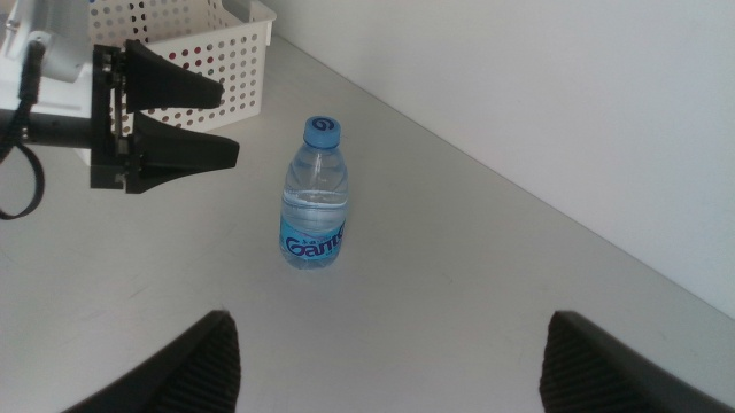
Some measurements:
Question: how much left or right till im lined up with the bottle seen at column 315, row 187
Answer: Estimate: 54 millimeters left.

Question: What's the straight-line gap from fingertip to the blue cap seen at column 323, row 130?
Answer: Something like 342 millimeters.

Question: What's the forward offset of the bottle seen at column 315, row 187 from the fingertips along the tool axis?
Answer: Approx. 338 millimeters.

